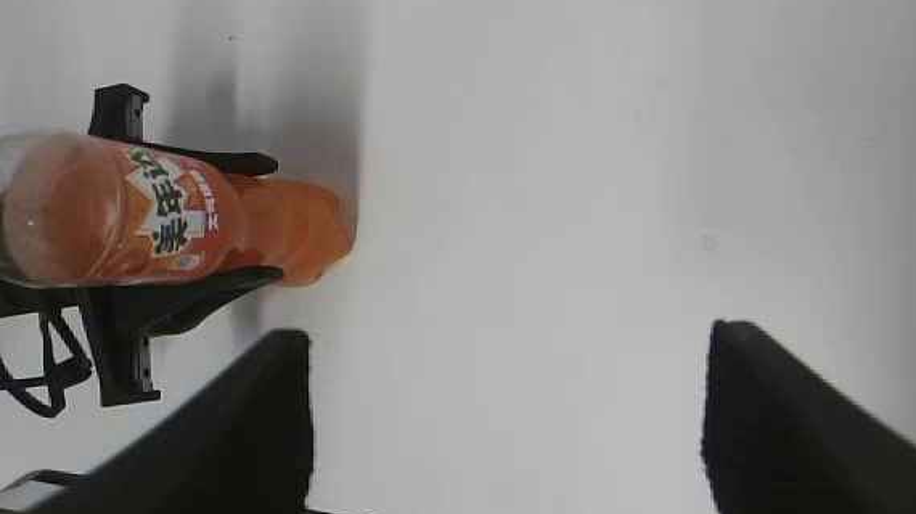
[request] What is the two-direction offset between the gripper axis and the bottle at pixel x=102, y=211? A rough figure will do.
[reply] 15 cm to the left; 5 cm down
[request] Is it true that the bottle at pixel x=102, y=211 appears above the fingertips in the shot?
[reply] yes
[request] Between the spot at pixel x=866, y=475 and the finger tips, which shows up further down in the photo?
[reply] the spot at pixel x=866, y=475
